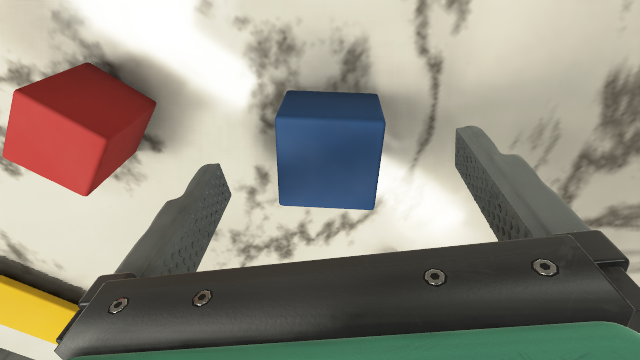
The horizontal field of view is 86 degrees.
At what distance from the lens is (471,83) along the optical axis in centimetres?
17.8

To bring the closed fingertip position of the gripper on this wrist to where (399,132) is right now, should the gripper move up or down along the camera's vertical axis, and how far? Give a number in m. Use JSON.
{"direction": "up", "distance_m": 0.019}

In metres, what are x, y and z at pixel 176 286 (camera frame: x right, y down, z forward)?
(-0.034, 0.025, 0.081)

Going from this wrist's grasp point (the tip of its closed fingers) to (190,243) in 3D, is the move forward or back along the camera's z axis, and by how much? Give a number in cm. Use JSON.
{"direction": "back", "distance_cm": 3.3}

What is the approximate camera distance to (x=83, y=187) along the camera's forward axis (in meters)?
0.166

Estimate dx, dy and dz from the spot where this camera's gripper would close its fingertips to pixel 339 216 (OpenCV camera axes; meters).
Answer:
(0.006, 0.032, 0.066)

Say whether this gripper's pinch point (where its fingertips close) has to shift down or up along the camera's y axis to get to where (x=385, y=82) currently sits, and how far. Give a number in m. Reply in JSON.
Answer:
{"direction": "up", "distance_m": 0.044}

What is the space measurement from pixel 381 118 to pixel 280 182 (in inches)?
2.28

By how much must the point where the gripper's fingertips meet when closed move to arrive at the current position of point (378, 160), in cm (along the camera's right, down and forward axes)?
(2.0, -0.1, -0.4)

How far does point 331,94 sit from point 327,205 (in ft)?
0.191

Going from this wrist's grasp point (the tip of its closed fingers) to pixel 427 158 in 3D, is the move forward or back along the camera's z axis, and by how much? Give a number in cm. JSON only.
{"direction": "forward", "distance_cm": 3.9}

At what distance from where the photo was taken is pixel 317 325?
6.5cm

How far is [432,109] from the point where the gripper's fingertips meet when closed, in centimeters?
6.7

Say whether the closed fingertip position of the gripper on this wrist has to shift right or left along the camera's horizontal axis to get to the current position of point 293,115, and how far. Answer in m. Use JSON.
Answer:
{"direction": "left", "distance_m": 0.019}

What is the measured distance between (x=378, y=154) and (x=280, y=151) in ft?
0.151

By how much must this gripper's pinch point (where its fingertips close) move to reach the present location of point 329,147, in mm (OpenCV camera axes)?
(-3, -7, -6)

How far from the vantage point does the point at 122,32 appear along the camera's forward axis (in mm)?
174

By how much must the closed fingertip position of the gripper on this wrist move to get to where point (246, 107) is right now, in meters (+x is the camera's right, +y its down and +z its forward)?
(-0.049, -0.033, 0.028)

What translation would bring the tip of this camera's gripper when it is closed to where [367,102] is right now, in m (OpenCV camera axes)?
(0.016, -0.031, 0.006)

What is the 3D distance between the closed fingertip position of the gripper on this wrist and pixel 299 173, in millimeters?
18
